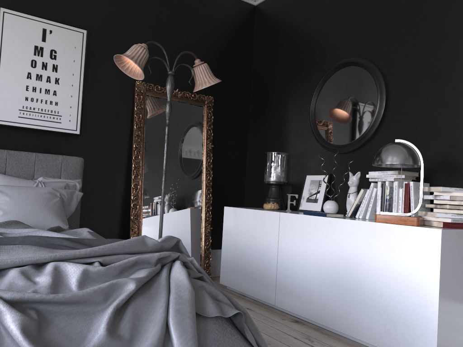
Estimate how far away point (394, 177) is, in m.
3.169
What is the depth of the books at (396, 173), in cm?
319.8
